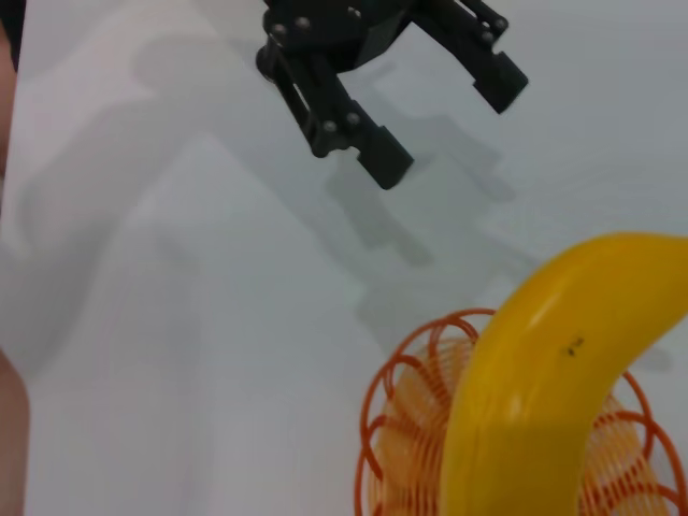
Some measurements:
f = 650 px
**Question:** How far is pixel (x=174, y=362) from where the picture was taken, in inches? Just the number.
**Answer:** 12.6

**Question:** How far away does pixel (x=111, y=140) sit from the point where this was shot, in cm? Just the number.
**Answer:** 40.8

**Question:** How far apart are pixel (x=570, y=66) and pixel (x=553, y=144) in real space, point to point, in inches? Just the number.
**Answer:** 3.1

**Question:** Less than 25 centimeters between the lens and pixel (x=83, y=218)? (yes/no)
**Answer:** No

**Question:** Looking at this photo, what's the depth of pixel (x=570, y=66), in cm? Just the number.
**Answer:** 45.0

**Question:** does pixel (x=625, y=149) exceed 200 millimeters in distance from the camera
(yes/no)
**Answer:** Yes

